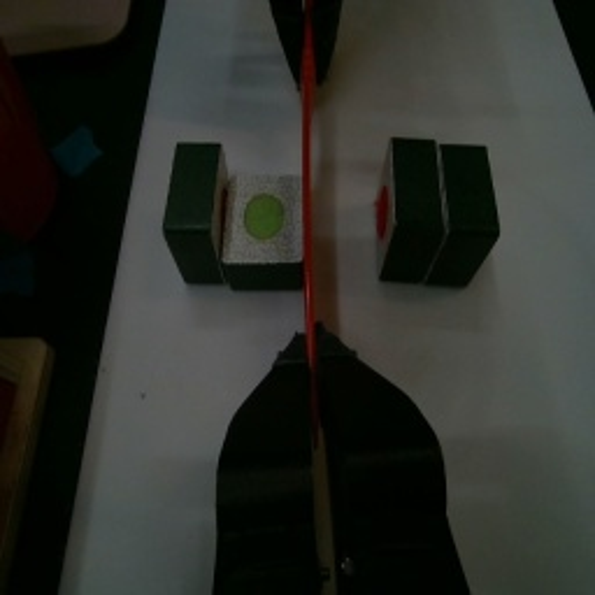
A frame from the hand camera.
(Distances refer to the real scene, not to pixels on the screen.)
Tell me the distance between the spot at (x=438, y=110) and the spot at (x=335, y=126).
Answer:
Looks like 0.048 m.
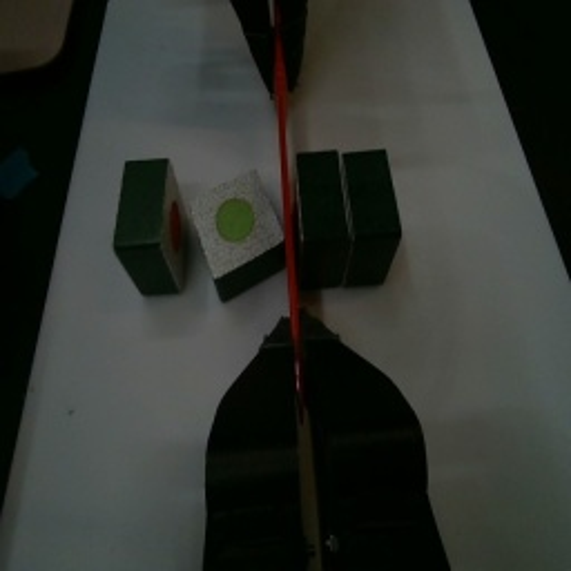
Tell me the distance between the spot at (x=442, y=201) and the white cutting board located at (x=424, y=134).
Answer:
Looks like 0.031 m.
